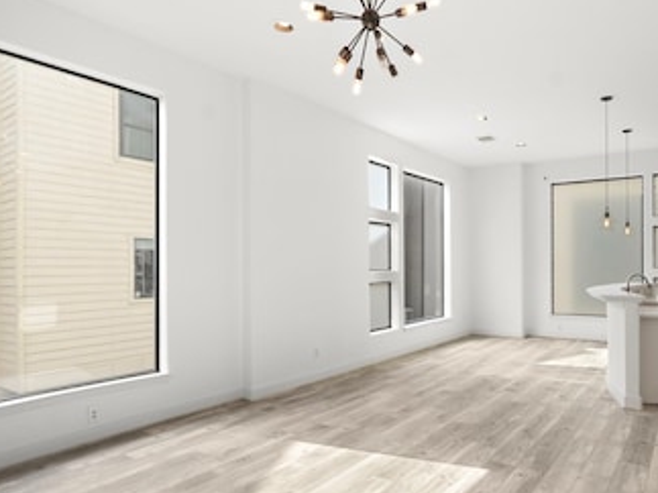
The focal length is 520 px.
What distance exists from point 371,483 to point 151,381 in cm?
234

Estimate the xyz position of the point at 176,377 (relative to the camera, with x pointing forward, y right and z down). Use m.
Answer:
(4.89, -1.27, 1.17)

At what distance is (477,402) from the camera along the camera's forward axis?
487 cm

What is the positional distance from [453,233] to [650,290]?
4371 millimetres

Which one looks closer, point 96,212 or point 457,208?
point 96,212

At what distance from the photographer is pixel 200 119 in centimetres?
518

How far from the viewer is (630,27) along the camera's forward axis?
3741 millimetres

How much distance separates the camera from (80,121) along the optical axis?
15.0ft

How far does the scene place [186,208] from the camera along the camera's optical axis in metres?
5.03

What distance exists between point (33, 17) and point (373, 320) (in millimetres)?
4968

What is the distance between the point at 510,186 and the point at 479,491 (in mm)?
7132

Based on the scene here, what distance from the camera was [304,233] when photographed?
6007 mm

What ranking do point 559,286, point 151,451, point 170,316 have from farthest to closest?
point 559,286 → point 170,316 → point 151,451

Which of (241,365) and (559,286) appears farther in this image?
(559,286)

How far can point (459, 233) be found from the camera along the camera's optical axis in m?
9.28

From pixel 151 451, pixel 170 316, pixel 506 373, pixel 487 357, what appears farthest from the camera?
pixel 487 357

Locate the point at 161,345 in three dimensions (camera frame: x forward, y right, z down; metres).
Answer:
(4.85, -1.37, 0.87)

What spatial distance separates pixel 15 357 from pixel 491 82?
4.68m

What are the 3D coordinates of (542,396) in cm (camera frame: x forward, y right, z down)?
(495, 221, 154)

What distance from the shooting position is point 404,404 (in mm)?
4937

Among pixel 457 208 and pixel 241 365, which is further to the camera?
pixel 457 208

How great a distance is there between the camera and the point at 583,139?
23.6 ft

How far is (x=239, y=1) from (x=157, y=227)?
2.05 m
